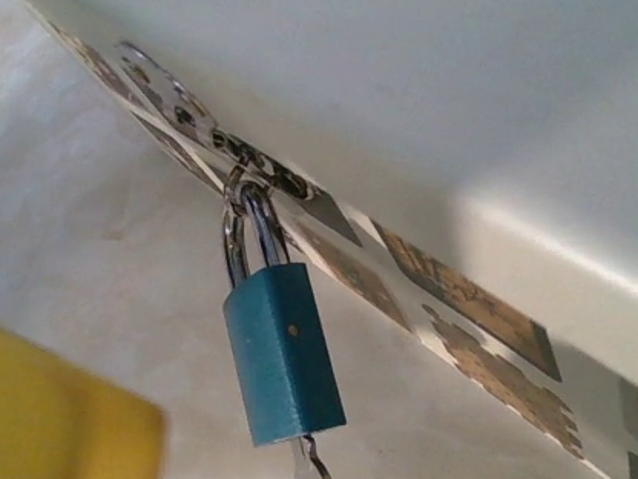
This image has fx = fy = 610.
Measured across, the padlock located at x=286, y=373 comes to 0.014 m.
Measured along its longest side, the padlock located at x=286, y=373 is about 0.040 m.
